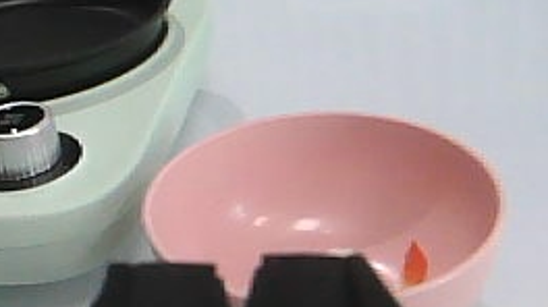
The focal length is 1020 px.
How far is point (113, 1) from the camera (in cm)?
58.6
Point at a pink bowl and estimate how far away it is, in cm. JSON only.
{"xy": [318, 183], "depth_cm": 43.3}
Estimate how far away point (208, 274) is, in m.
0.106
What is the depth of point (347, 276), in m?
0.105
